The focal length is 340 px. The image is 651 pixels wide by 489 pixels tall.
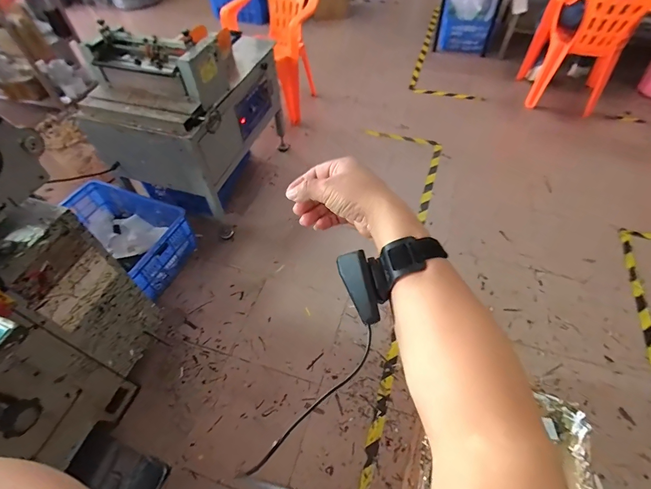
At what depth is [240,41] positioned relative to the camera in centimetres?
167.2

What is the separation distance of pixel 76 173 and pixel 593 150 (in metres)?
2.98

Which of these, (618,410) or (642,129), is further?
(642,129)

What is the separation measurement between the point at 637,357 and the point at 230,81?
1963 millimetres

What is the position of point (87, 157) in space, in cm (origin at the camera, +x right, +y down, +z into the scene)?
(-128.3, -46.7, 185.6)

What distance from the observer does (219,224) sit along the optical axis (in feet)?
5.60

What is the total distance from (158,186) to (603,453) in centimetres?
198.2

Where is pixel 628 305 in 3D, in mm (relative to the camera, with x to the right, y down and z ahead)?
(1260, 254, 1432)

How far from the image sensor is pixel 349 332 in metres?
1.41

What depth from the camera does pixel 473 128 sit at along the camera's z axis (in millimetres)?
2143

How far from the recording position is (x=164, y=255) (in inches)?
59.92

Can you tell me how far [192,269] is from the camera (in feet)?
5.31

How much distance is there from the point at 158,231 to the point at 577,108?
8.666 feet

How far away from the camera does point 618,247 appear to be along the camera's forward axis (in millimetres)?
1612

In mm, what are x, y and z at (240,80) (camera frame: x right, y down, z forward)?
(-367, -710, 1494)

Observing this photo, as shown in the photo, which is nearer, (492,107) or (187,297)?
(187,297)

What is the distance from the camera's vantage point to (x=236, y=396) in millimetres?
1287

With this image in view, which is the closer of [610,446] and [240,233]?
[610,446]

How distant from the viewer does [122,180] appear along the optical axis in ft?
5.26

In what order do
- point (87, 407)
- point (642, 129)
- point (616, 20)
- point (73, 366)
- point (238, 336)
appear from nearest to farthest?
point (73, 366) < point (87, 407) < point (238, 336) < point (616, 20) < point (642, 129)

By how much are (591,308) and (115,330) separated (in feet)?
6.03

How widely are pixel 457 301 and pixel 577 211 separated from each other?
75.64 inches

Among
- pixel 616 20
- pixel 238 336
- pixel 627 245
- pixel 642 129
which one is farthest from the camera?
pixel 642 129
